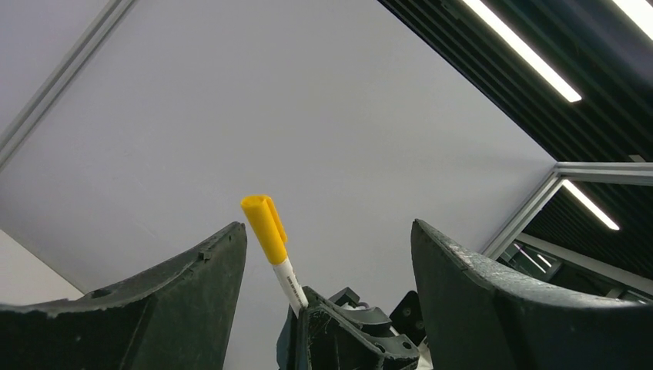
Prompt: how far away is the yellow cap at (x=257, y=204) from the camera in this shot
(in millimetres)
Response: 158 millimetres

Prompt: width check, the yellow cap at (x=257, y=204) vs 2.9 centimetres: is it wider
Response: No

